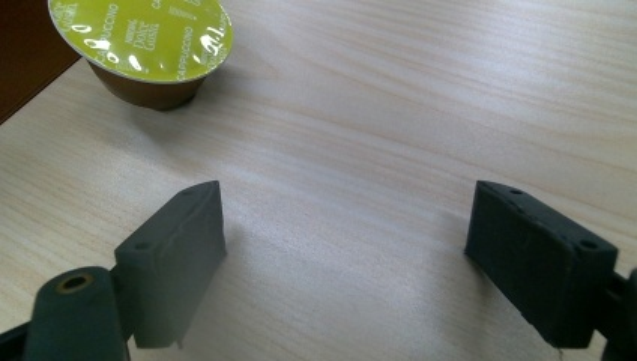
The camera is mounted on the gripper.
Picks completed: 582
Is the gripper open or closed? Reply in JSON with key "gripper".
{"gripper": "open"}

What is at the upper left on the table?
A coffee capsule

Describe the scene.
Two dark gripper jaws reach in from the lower left and lower right over a pale wood-grain surface. A coffee capsule with a shiny green lid and a brown body sits near the upper left. A darker brown area shows in the top-left corner.

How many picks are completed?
582 picks

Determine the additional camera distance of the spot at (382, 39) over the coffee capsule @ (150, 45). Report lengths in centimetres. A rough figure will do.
4

